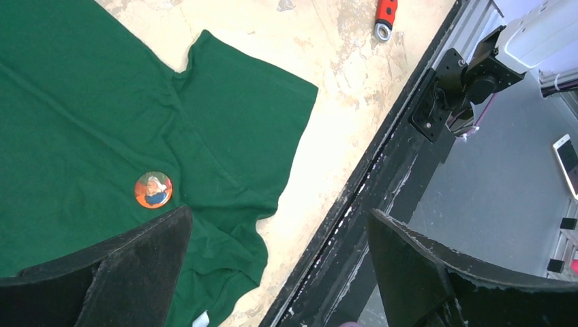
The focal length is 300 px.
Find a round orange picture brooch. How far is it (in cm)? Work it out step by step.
Pixel: (153, 187)
Edges: (134, 190), (172, 190)
Apparent size = 172 - 134 = 38 px
Physical size ~ 4.3 cm
Distance = focal length * physical size / apparent size = 300 * 4.3 / 38 = 33.9 cm
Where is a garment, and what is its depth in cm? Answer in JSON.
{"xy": [111, 118], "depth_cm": 34.1}
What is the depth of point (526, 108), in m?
0.674
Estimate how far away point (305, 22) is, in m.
0.462
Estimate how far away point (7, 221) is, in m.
0.295
